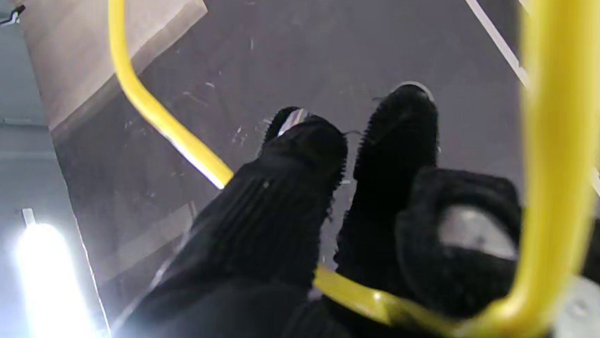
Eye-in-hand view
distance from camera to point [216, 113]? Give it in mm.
815 mm
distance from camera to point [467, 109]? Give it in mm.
567 mm
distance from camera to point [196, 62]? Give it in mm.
843 mm
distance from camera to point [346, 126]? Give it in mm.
667 mm
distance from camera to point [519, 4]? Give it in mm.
523 mm
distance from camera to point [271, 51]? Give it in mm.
745 mm
